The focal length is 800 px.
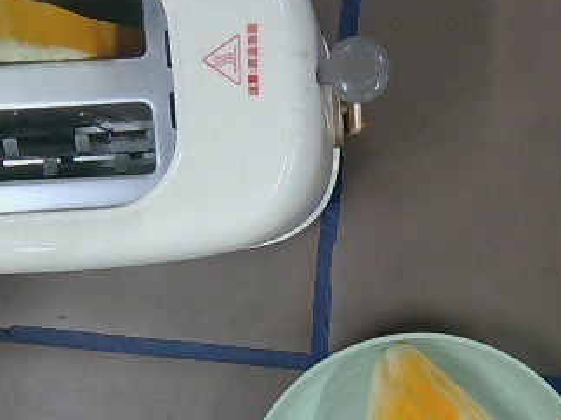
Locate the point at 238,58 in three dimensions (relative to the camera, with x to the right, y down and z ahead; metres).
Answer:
(-0.014, -0.053, 0.292)

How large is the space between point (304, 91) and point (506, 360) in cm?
20.7

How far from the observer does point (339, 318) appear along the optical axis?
451 millimetres

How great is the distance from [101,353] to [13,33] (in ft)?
0.809

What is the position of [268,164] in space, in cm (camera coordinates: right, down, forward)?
(-0.4, -1.6, 29.4)

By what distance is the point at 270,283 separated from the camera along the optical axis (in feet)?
1.492

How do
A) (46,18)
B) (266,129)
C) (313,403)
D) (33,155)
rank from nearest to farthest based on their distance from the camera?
(46,18)
(266,129)
(33,155)
(313,403)

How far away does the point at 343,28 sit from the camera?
1.474ft

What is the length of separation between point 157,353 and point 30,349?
0.236 feet

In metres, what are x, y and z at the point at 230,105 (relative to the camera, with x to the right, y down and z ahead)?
(-0.017, -0.037, 0.293)

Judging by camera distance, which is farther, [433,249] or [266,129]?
[433,249]

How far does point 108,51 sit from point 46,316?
0.690 feet

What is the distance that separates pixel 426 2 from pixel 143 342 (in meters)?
0.247

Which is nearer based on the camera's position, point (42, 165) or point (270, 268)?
point (42, 165)

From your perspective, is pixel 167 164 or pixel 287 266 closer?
pixel 167 164

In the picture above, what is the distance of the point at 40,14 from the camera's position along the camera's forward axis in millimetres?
269

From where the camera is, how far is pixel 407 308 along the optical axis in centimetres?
44.7

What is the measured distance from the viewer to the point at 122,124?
0.330 meters

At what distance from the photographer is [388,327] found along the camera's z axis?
0.448m

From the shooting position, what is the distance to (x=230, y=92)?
11.52 inches

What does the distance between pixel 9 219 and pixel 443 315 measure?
242 mm

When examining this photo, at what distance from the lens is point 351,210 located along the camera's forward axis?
45.0cm

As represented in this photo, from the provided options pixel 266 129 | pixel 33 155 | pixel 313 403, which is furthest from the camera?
pixel 313 403
